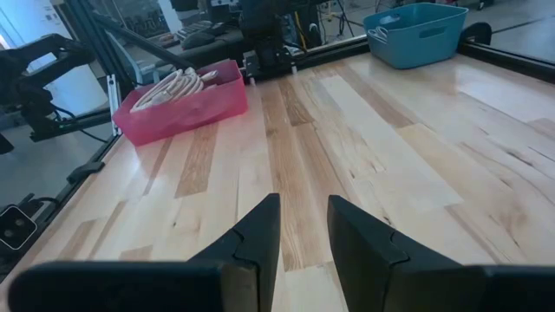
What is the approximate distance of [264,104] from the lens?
0.56m

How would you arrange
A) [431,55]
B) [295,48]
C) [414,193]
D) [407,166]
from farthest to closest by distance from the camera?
1. [295,48]
2. [431,55]
3. [407,166]
4. [414,193]

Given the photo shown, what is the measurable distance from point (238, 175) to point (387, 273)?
327 millimetres

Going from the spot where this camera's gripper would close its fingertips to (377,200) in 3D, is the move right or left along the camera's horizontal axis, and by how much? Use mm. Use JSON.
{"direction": "right", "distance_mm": 91}

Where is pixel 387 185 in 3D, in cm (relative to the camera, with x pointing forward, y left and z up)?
(29.9, -11.7, -3.1)

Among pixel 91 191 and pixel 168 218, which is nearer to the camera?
pixel 168 218

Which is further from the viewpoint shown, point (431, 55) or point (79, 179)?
point (431, 55)

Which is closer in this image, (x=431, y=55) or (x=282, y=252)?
(x=282, y=252)

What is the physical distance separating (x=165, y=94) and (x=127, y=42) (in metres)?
0.24

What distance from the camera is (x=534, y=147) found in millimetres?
296

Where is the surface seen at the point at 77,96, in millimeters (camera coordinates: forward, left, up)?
(3202, 2267, 687)

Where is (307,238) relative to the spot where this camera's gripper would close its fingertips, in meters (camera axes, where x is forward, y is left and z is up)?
(0.156, -0.018, -0.058)

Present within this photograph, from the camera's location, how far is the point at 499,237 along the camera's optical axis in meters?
0.22

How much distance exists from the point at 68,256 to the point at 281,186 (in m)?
0.25

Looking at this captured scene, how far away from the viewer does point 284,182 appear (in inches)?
13.51

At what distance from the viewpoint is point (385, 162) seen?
0.33 meters

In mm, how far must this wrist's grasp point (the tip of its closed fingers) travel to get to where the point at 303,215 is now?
188

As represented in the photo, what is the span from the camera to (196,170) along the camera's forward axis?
41.5 centimetres

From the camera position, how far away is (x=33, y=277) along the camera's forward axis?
36mm

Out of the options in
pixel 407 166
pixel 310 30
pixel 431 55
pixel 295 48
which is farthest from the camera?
pixel 310 30

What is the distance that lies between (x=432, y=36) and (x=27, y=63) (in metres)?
0.85

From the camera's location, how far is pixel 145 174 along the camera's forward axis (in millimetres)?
441

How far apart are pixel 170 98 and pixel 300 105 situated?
25.0cm

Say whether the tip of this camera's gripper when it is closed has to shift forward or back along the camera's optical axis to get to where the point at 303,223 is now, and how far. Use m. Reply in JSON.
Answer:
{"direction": "forward", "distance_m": 0.173}

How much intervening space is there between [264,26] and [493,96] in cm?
47.2

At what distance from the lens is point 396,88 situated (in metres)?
0.49

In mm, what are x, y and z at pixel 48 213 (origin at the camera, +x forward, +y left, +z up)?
(402, 326, -81)
